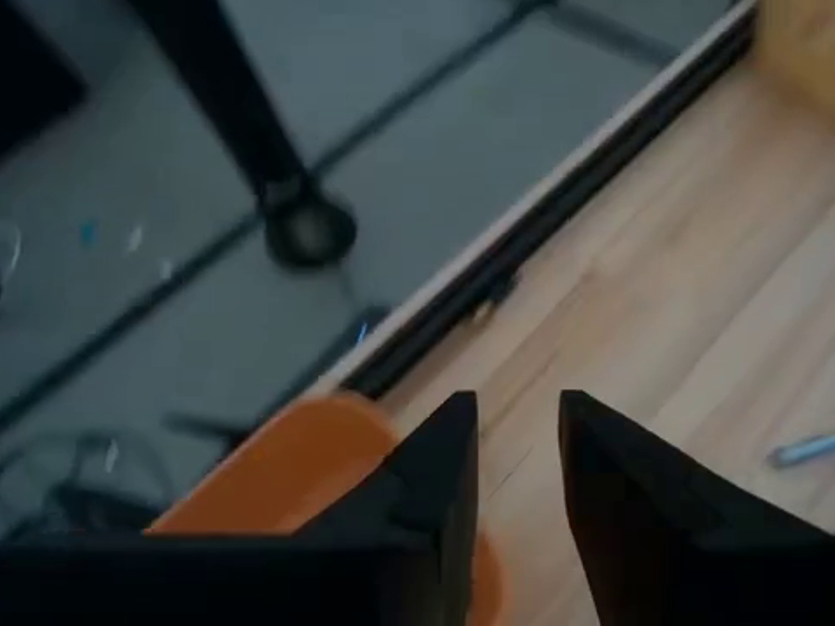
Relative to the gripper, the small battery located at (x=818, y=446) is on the right.
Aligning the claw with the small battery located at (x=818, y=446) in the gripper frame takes 18.6 centimeters right and 11.6 centimeters down.
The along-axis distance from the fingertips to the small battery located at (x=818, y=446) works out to 17.0 centimeters.
